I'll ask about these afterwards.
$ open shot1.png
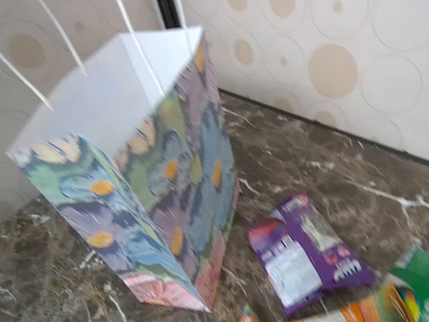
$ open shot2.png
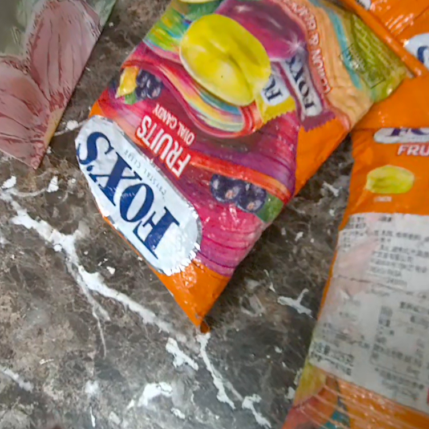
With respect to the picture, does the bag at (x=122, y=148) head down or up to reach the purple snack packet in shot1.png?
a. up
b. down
b. down
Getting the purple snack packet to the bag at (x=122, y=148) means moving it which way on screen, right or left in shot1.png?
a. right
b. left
b. left
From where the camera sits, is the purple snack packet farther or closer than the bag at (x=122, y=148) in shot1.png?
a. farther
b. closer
a. farther
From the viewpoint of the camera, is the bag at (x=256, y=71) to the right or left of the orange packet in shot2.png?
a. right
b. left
b. left
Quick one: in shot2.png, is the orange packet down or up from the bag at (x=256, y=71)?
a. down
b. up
a. down
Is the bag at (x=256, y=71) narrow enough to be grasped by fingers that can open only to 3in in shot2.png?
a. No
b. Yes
a. No
